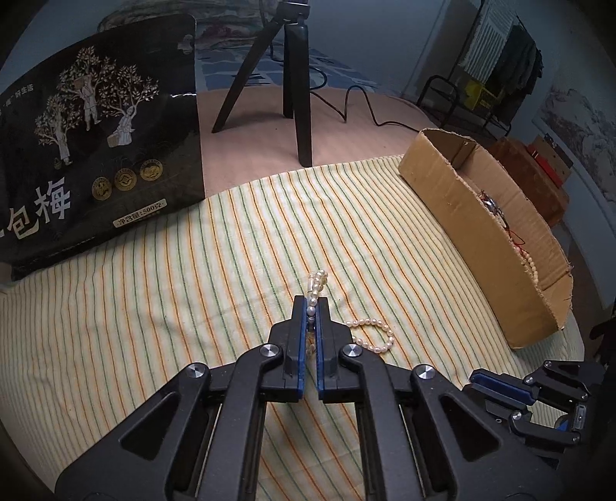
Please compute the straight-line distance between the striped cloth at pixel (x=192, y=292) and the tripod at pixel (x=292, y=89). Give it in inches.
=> 8.0
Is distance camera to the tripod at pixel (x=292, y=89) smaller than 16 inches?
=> Yes.
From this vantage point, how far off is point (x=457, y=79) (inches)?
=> 62.3
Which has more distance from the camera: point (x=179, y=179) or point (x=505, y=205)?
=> point (x=505, y=205)
